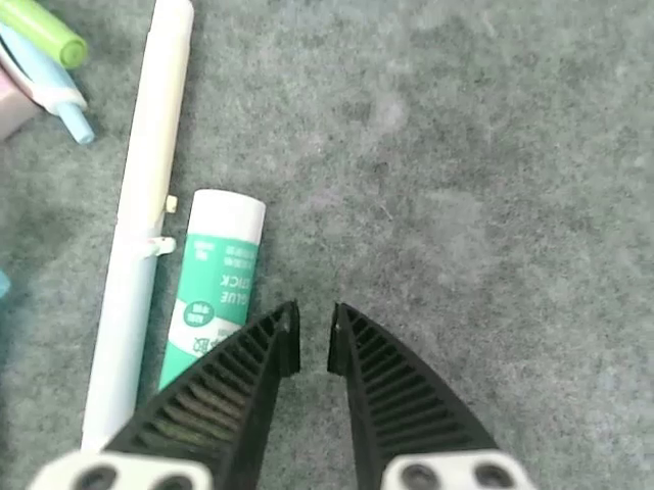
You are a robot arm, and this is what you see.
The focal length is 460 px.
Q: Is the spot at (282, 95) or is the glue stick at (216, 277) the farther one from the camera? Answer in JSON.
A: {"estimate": "spot at (282, 95)"}
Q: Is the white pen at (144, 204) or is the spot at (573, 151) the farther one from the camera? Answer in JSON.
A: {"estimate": "spot at (573, 151)"}
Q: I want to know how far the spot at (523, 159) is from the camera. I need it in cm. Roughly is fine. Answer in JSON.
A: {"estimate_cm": 15}
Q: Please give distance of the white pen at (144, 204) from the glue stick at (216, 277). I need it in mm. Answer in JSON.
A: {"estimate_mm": 30}
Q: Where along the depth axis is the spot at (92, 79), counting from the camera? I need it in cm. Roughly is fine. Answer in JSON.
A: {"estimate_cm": 14}
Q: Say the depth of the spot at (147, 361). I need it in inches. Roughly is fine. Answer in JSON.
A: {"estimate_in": 5}
